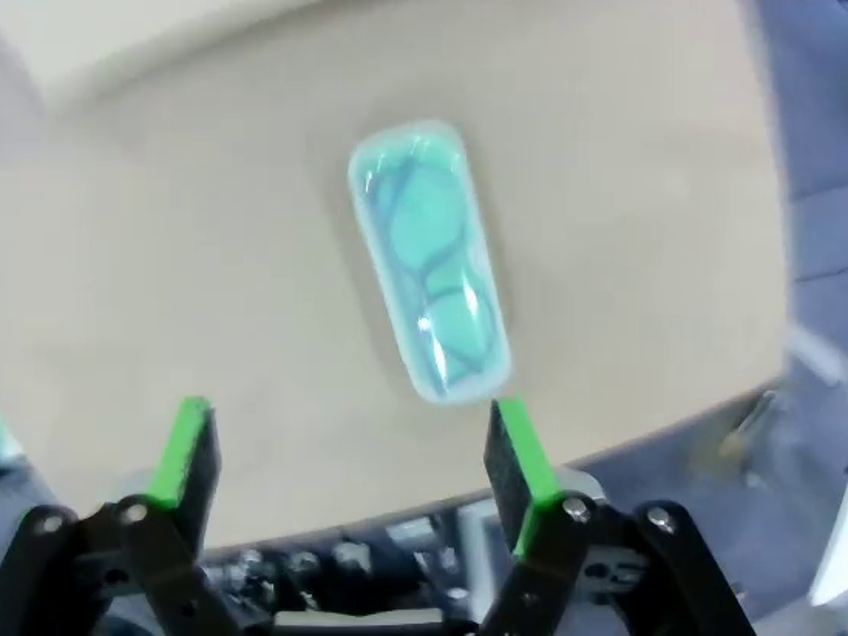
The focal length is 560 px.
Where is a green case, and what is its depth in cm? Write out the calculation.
Pixel: (431, 283)
Opposite edges: (396, 126), (465, 402)
Span in the image = √((465 - 396)² + (402 - 126)²) = 284 px
Physical span ≈ 16.4 cm
Distance = focal length · physical span / span in the image = 560 · 16.4 / 284 = 32.3 cm
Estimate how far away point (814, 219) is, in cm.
125.8
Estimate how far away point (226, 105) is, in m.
0.29
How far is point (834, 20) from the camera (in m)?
1.06
